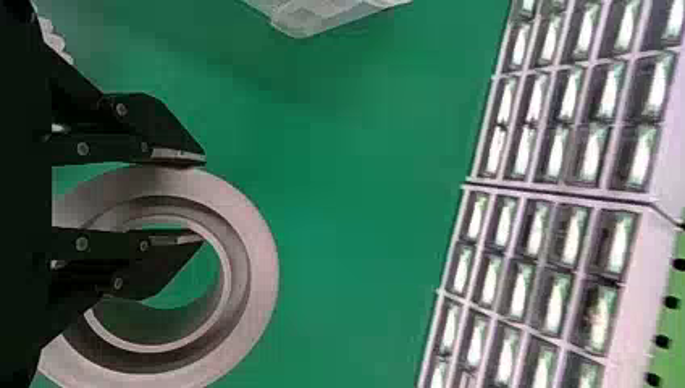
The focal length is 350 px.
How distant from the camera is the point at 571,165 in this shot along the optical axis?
413 mm

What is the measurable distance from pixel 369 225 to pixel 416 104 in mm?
167

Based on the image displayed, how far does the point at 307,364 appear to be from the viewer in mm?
397

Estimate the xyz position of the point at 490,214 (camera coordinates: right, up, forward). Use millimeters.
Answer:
(202, -23, 480)

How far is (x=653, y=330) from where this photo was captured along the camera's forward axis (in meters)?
0.435

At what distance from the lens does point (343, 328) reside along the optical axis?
42.2 centimetres

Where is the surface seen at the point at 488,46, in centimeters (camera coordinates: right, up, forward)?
(21.7, 22.7, 52.0)

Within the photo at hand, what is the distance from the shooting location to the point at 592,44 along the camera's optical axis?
0.429 metres

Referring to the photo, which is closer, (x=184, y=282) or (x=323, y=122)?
(x=184, y=282)

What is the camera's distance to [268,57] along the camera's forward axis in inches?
12.99

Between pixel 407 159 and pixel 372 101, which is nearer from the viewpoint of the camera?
pixel 372 101

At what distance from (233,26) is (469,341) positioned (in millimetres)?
464

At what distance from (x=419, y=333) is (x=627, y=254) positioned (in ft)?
0.907

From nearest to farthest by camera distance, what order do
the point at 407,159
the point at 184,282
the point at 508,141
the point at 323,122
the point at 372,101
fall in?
the point at 184,282, the point at 323,122, the point at 372,101, the point at 407,159, the point at 508,141

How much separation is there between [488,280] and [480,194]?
120mm

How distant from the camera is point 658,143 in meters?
0.356

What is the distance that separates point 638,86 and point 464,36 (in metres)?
0.215

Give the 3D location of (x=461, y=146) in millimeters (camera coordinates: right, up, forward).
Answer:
(172, 75, 511)

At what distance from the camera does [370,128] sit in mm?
410

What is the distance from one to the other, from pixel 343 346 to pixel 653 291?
0.375 meters

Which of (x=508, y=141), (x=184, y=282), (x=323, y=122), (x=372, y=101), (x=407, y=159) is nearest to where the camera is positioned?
(x=184, y=282)

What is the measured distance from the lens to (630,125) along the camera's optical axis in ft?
1.233
